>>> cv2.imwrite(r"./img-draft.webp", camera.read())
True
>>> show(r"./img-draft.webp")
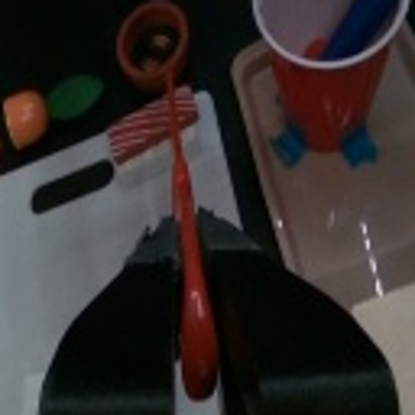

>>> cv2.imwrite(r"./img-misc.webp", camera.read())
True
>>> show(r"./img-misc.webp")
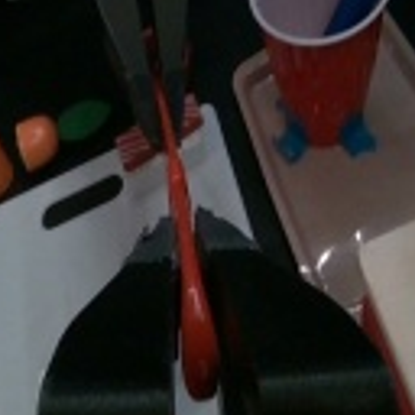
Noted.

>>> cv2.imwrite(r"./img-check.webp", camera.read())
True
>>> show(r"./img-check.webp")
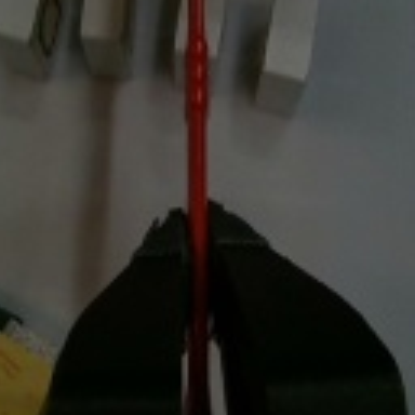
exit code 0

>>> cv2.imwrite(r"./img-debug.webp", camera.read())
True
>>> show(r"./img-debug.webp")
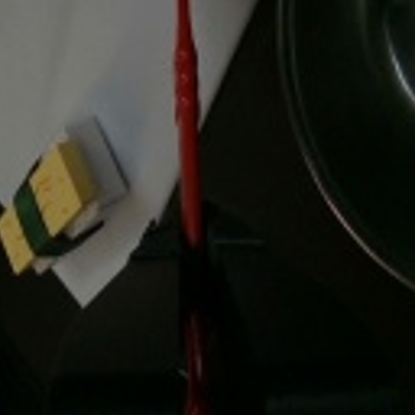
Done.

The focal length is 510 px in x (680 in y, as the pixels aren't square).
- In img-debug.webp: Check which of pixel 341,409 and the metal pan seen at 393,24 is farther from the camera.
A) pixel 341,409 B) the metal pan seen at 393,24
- B) the metal pan seen at 393,24
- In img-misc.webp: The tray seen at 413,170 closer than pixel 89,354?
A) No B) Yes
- A) No
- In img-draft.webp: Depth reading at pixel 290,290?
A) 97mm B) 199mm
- A) 97mm
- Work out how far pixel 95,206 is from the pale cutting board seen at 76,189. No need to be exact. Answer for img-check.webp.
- 12mm
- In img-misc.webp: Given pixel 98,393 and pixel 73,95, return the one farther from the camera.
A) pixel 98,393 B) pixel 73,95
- B) pixel 73,95
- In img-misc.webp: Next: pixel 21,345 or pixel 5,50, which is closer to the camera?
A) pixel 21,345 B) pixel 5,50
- A) pixel 21,345
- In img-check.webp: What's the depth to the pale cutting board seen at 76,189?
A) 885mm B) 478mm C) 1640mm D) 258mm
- D) 258mm
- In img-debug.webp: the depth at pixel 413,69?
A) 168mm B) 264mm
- A) 168mm
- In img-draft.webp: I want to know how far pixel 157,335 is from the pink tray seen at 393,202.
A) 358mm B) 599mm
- A) 358mm
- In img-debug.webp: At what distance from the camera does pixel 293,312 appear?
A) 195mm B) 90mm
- B) 90mm
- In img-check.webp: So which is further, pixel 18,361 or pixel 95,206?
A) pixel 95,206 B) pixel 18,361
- A) pixel 95,206
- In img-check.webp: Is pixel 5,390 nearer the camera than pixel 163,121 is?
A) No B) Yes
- B) Yes
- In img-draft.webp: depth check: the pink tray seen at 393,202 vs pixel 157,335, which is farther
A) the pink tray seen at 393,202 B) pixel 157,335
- A) the pink tray seen at 393,202
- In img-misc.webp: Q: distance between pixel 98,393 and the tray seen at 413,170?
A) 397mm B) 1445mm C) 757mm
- A) 397mm
